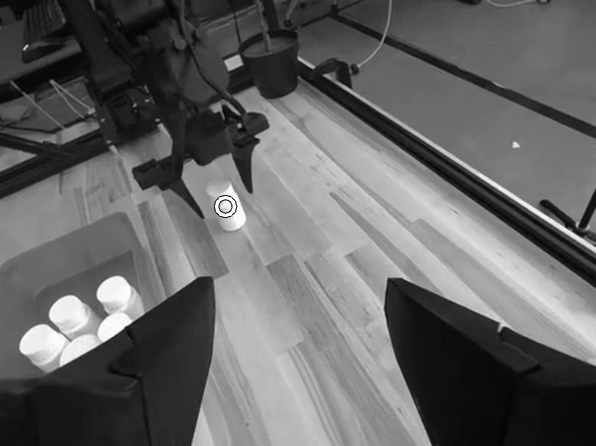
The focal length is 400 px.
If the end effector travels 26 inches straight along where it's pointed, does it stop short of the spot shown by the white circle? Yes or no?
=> No
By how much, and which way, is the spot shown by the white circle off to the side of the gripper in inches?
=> Left: 2.7 inches
